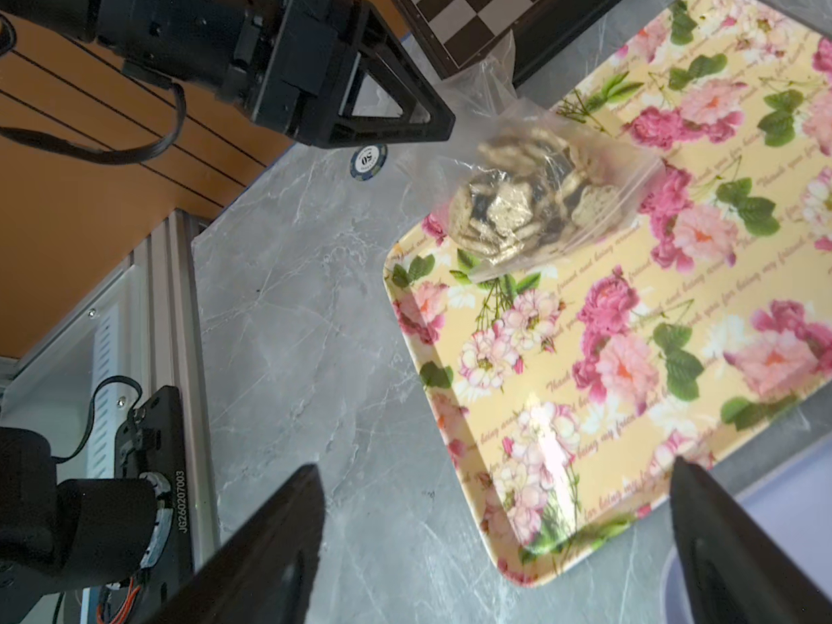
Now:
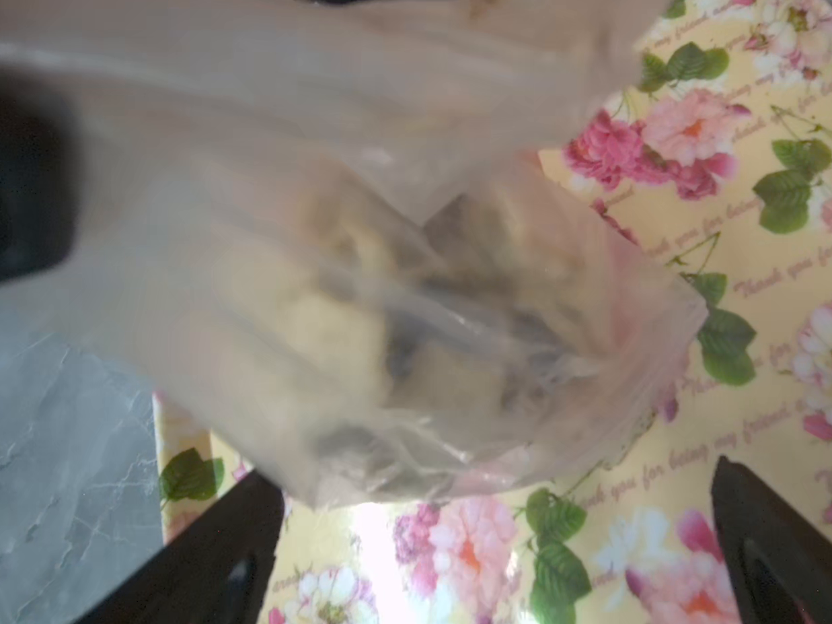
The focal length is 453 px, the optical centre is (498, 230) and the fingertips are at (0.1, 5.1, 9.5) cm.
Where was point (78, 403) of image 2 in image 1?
[341, 364]
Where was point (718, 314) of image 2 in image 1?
[750, 200]
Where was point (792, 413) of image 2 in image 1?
[807, 241]
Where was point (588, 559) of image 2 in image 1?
[698, 353]
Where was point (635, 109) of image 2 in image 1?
[673, 101]
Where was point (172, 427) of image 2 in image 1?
[417, 348]
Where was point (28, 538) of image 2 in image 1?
[328, 450]
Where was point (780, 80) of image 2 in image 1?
[762, 62]
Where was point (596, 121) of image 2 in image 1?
[649, 114]
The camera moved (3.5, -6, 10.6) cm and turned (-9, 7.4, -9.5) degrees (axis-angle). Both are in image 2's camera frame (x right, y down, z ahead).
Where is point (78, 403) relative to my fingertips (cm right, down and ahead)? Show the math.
Match in image 1: (341, 364)
Lens distortion: small
Without the rotation = (341, 364) rotated by (9, -7.4, 9.5) degrees = (263, 262)
Parallax in x = 263 − 78 = 185 px
Pixels from centre = 263 − 498 = -235 px
Depth = (focal length × move right − pixels from centre × move ahead) / parallax = (453 × 3.5 − (-235) × 10.6) / 185 = (1585.5 − (-2491)) / 185 = 4076.5 / 185 = 22.0 cm
Right of the camera ≈ -20.5 cm
Down from the camera ≈ 7.9 cm
From the fingertips = (right, down, depth) − fingertips = (-20.5, 7.9, 22.0) − (0.1, 5.1, 9.5) = (-20.6, 2.8, 12.5) cm
Would the fingertips close on that exact spot? no
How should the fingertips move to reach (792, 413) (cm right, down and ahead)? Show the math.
Match in image 1: (807, 241)
Lens distortion: small
Without the rotation = (807, 241) rotated by (9, -7.4, 9.5) degrees = (728, 214)
Parallax in y = 214 − 413 = -199 px
Pixels from centre = 214 − 230 = -16 px
Depth = (focal length × move down − pixels from centre × move ahead) / parallax = (453 × (-6) − (-16) × 10.6) / (-199) = (-2718 − (-169.6)) / (-199) = -2548.4 / (-199) = 12.8 cm
Right of the camera ≈ 8.4 cm
Down from the camera ≈ 4.8 cm
From the fingertips = (right, down, depth) − fingertips = (8.4, 4.8, 12.8) − (0.1, 5.1, 9.5) = (8.3, -0.3, 3.3) cm
Would the fingertips close on that exact spot? no
